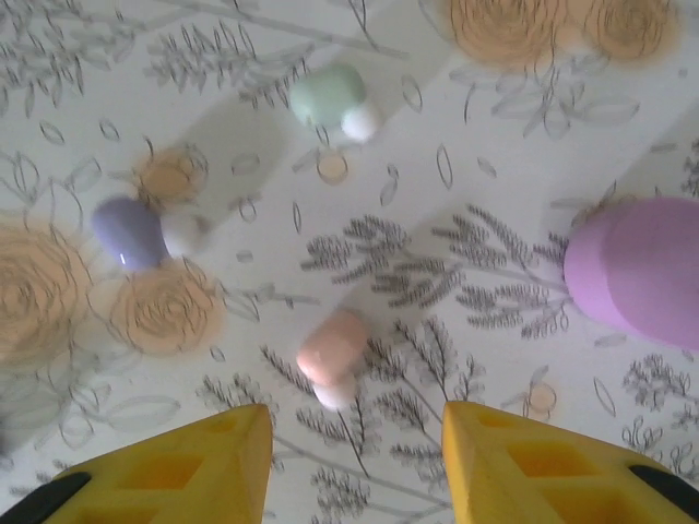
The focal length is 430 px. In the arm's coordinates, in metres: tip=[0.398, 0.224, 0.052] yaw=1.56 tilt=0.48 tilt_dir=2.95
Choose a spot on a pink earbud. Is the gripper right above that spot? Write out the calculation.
Pink earbud: at (329, 357)
Going straight down, the gripper lands at: (345, 385)
Gap right in the picture ≈ -0.005 m
Gap up in the picture ≈ 0.009 m
Picture right, in the arm's axes = (cos(yaw), sin(yaw)) = (cos(1.56), sin(1.56)) = (0.011, 1.000)
Picture up, in the arm's axes = (-sin(yaw), cos(yaw)) = (-1.000, 0.011)
Move = gap right × picture right + gap up × picture up = -0.005 × (0.011, 1.000) + 0.009 × (-1.000, 0.011) = (-0.009, -0.005) m
Goal = tip + move = (0.398, 0.224) + (-0.009, -0.005) = (0.389, 0.219) m
Distance to move = √((-0.009)² + (-0.005)²) = 0.010 m
Lined up (within 0.02 m)? 0.010 < 0.02, so yes
